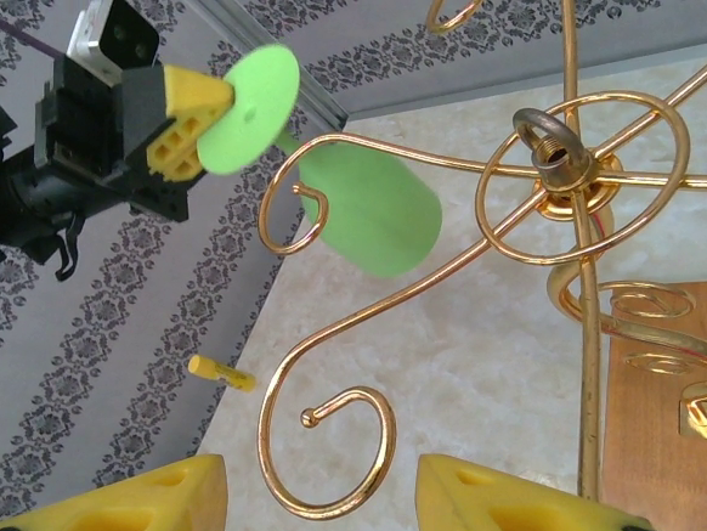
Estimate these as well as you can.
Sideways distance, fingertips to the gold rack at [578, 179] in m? 0.072 m right
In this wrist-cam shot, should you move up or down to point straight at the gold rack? Up
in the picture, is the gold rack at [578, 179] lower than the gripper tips No
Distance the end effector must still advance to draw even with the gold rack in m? 0.065 m
